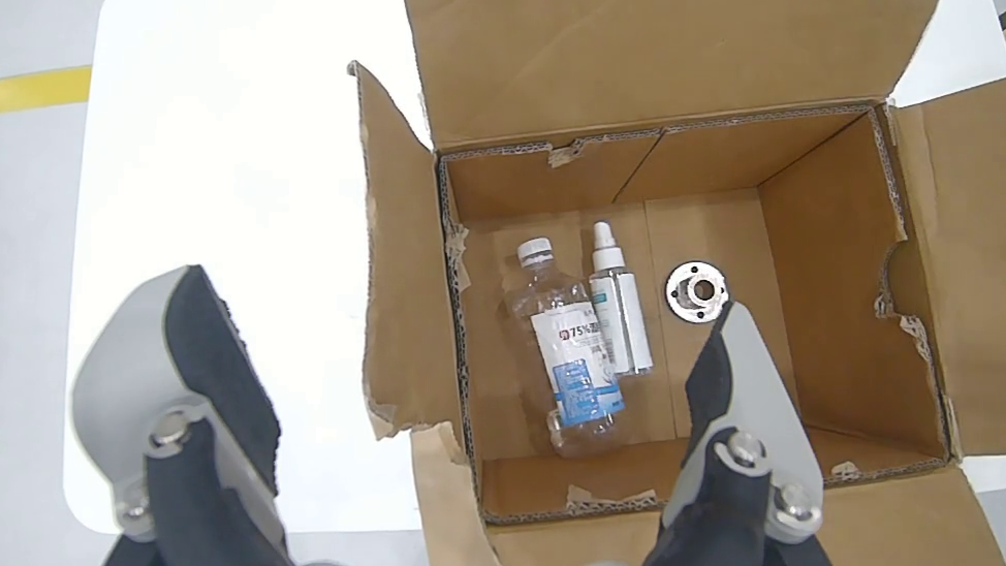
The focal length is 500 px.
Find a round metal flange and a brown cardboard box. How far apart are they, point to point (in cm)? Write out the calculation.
Round metal flange: at (696, 287), depth ≈ 45.4 cm
Brown cardboard box: at (939, 272), depth ≈ 29.5 cm
Difference across the image ≈ 8.6 cm
Depth difference = 45.4 − 29.5 = 15.9 cm
Total distance = √(difference across the image² + depth difference²) = √(8.6² + 15.9²) = 18.1 cm
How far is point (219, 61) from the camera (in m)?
0.51
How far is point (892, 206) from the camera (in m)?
0.31
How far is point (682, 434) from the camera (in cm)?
43.3
